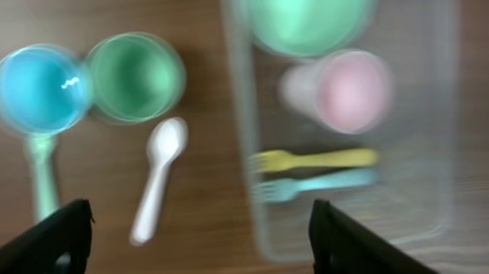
To reach the green cup at pixel 134,64 starting at the blue cup at pixel 38,88, which would be the wrong way to move in the image, right or left?
left
Shifting the gripper to the camera's right: is that moving closer to the blue cup at pixel 38,88?
no
Hooking the container at pixel 401,207 and towing it rightward across the picture would take it which way, toward the centre or away from the centre?
away from the centre
